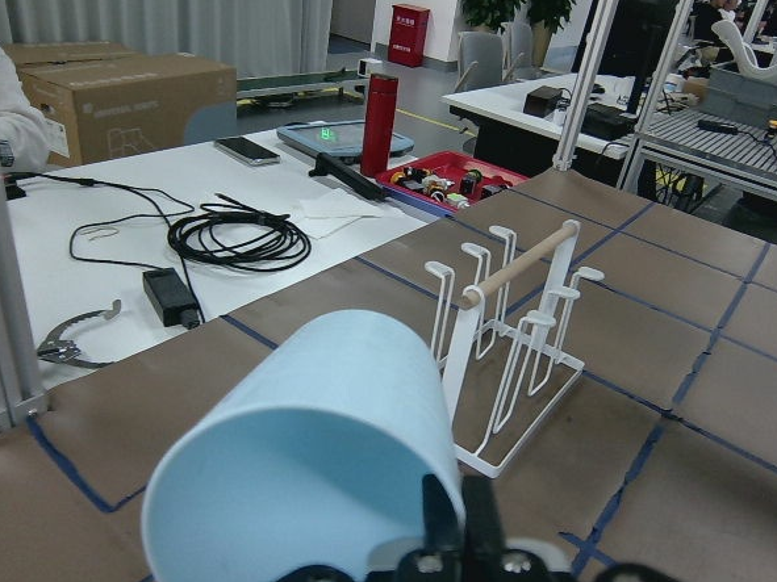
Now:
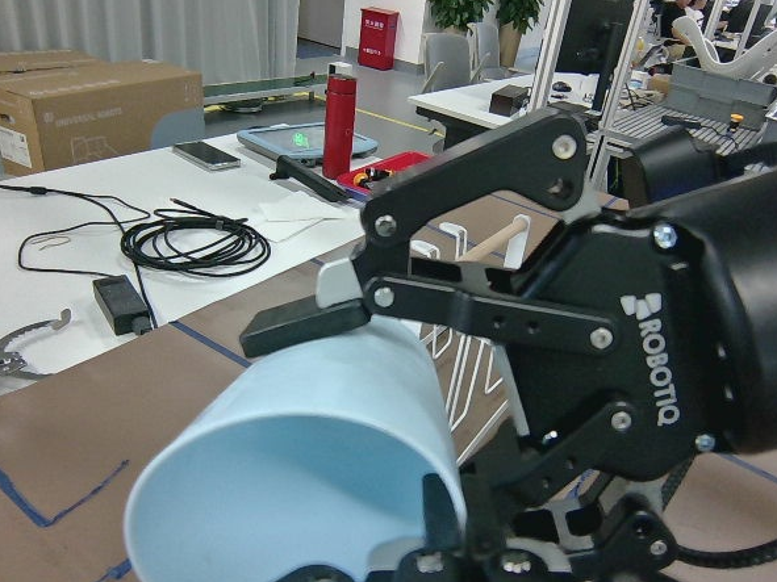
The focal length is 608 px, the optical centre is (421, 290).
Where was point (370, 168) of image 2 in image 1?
[407, 167]
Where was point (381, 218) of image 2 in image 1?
moved
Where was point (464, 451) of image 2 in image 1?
[509, 453]
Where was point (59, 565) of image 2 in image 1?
[125, 551]
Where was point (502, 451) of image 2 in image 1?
moved
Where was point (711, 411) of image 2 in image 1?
moved
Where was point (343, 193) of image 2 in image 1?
[381, 192]
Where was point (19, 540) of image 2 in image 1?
[85, 525]
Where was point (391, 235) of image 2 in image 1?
moved
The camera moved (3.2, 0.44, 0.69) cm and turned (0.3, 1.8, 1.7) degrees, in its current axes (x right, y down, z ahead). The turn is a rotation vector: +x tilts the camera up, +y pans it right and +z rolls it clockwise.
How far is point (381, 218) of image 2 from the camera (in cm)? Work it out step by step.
In image 1: it moved, so can't triangulate
Depth by eye ≈ 15.4 cm
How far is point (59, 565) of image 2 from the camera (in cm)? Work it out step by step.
In image 1: (125, 551)
Lens distortion: small
Corrected for the turn = (125, 551) rotated by (-0.3, -1.8, -1.7) degrees = (108, 568)
Disparity in x = 108 − 59 = 49 px
Pixels from centre = 108 − 421 = -313 px
Depth = (focal length × move right − pixels from centre × move ahead) / disparity = (608 × 3.2 − (-313) × 0.69) / 49 = (1945.6 − (-215.97)) / 49 = 2161.57 / 49 = 44.1 cm
